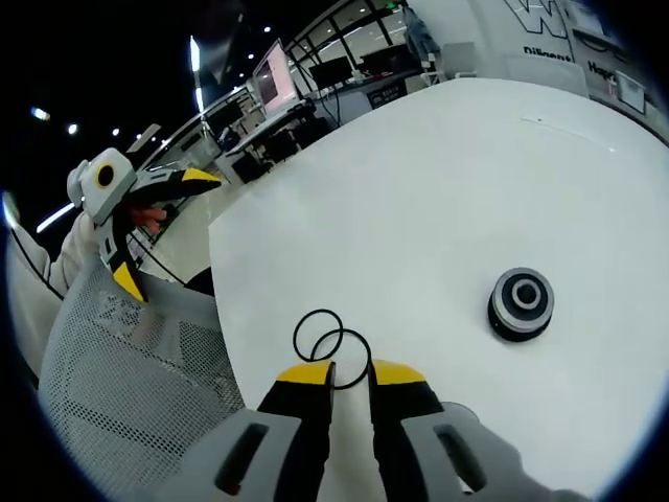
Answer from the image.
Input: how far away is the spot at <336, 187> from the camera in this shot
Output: Close to 30.0 centimeters.
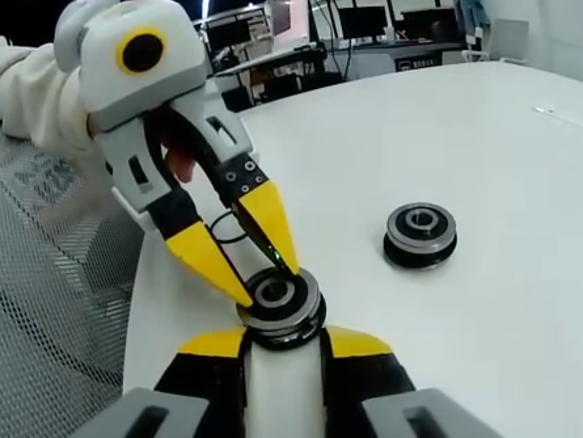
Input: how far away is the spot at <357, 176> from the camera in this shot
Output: Close to 24.5 centimeters.
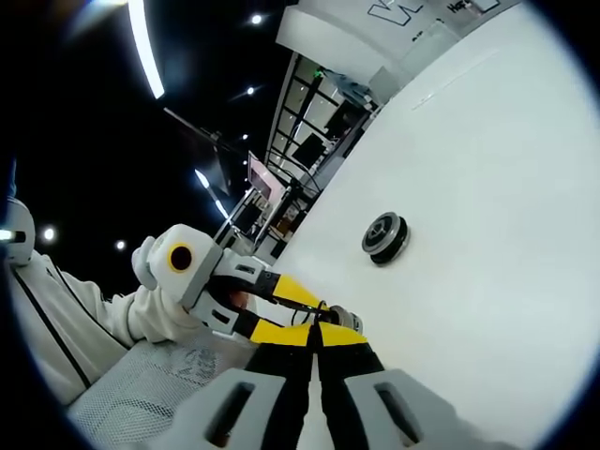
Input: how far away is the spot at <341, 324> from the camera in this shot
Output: Close to 12.3 centimeters.
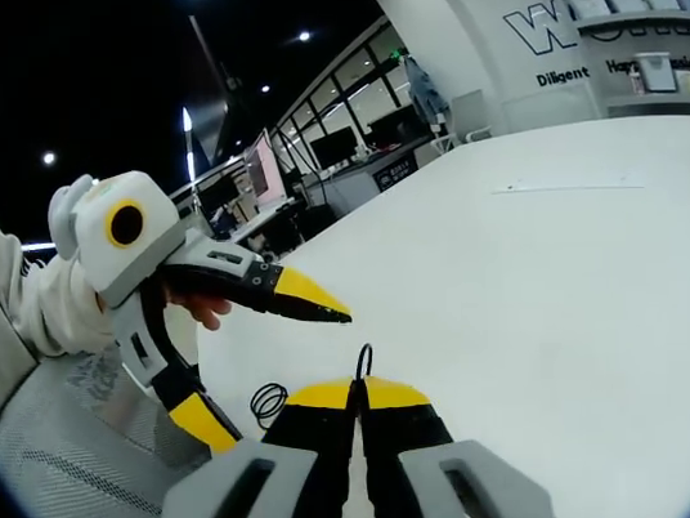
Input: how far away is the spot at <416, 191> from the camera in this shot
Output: Close to 68.8 centimeters.
